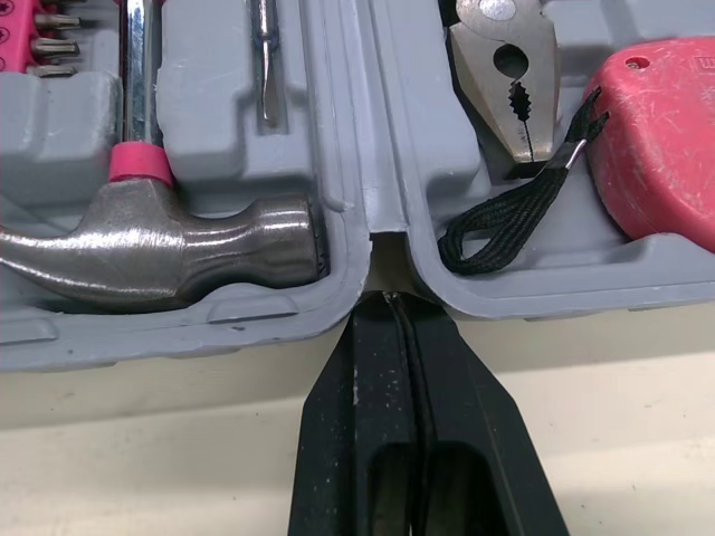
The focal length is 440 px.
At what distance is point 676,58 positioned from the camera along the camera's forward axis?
97mm

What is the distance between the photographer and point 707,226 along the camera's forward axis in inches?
3.35

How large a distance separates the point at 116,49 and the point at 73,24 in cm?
1.2

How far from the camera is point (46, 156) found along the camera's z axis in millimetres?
91

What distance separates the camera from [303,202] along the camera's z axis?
8.8cm

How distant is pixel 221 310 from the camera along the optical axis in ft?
0.267

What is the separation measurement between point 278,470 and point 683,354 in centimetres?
9.3

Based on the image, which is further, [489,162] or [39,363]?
[489,162]

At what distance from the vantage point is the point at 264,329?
80mm

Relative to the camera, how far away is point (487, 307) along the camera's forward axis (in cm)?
8.4

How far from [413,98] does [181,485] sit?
96 mm

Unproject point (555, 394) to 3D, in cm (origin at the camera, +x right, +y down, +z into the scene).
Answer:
(4.4, 2.6, 9.5)

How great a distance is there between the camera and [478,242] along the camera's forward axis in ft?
0.315

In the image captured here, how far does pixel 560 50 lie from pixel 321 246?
3.09 inches

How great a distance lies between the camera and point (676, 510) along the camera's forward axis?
0.089 metres

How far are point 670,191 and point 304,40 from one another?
0.087m

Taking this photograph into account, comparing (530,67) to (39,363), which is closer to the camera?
(39,363)

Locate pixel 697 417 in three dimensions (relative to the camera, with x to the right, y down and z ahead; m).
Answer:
(0.075, 0.031, 0.094)

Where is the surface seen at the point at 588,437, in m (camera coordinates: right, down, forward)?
(0.050, 0.035, 0.093)

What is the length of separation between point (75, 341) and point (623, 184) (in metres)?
0.116
